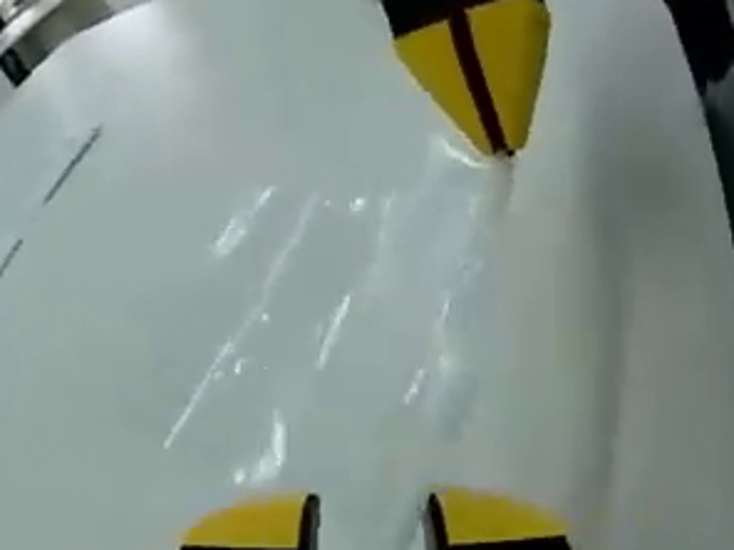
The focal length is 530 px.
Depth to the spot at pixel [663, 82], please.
10.8 inches
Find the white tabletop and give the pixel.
[53, 400]
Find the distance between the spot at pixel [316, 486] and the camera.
8.2 inches
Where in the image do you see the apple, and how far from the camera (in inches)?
not in view
